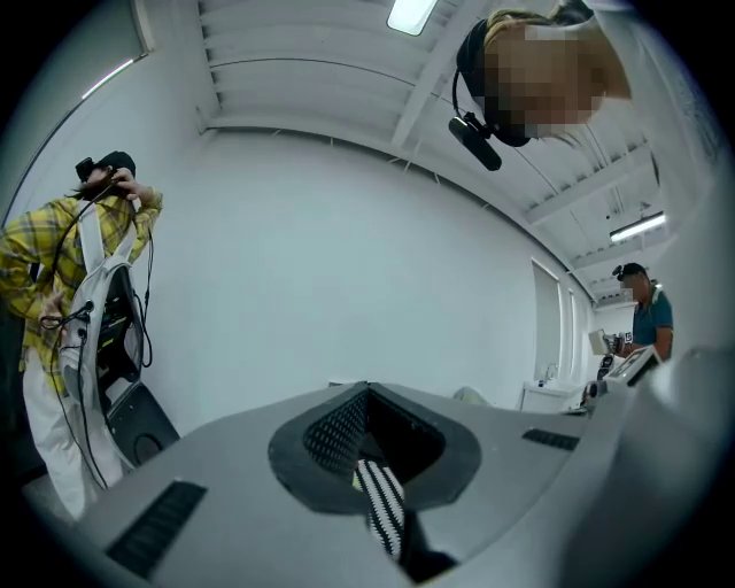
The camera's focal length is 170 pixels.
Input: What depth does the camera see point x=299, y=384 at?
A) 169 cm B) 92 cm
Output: B)
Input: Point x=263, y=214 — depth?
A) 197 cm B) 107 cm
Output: B)
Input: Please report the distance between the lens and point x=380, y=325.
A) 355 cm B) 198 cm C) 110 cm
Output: C)
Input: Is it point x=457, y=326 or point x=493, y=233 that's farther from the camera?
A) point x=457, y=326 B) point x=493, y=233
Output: B)
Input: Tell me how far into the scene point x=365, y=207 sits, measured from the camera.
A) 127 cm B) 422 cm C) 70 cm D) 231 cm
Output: A)
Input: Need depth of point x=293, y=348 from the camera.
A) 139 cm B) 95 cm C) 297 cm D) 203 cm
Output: B)
